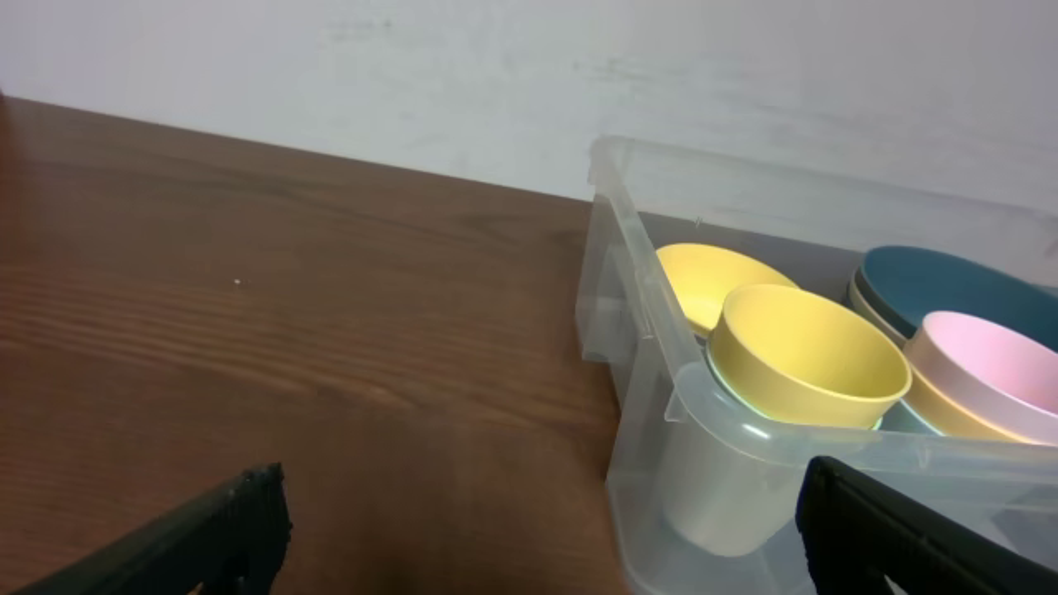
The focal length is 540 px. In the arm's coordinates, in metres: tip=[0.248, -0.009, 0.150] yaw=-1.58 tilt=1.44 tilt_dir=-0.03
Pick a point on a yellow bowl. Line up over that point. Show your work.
Yellow bowl: at (805, 361)
Going straight down, the gripper lands: below the picture
Error right in the picture ~ 0.136 m
Error up in the picture ~ 0.124 m
Picture right, in the arm's axes = (cos(yaw), sin(yaw)) = (cos(-1.58), sin(-1.58)) = (-0.009, -1.000)
Picture up, in the arm's axes = (-sin(yaw), cos(yaw)) = (1.000, -0.009)
Move = error right * picture right + error up * picture up = 0.136 * (-0.009, -1.000) + 0.124 * (1.000, -0.009) = (0.123, -0.137) m
New position = tip + move = (0.248, -0.009) + (0.123, -0.137) = (0.371, -0.146) m
Distance to move = sqrt(0.123**2 + (-0.137)**2) = 0.184 m
Lined up to begin with (within 0.02 m)? 0.184 >= 0.02, so no
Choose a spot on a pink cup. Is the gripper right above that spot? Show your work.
Pink cup: at (1012, 369)
Going straight down, the gripper lands: below the picture
Error right in the picture ~ 0.254 m
Error up in the picture ~ 0.142 m
Picture right, in the arm's axes = (cos(yaw), sin(yaw)) = (cos(-1.58), sin(-1.58)) = (-0.009, -1.000)
Picture up, in the arm's axes = (-sin(yaw), cos(yaw)) = (1.000, -0.009)
Move = error right * picture right + error up * picture up = 0.254 * (-0.009, -1.000) + 0.142 * (1.000, -0.009) = (0.140, -0.255) m
New position = tip + move = (0.248, -0.009) + (0.140, -0.255) = (0.388, -0.264) m
Distance to move = sqrt(0.140**2 + (-0.255)**2) = 0.291 m
Lined up (within 0.02 m)? 0.291 >= 0.02, so no
